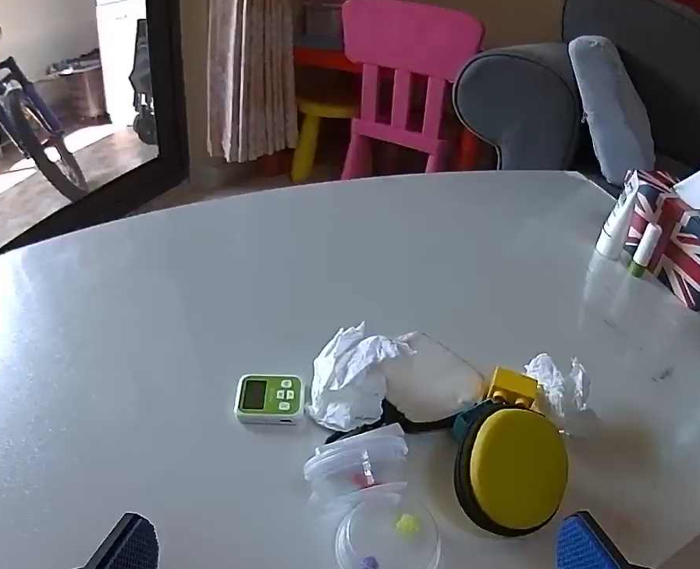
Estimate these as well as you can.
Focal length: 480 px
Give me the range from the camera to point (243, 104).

about 4.4 ft

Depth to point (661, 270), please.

about 1.6 ft

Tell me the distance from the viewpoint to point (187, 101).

about 4.8 ft

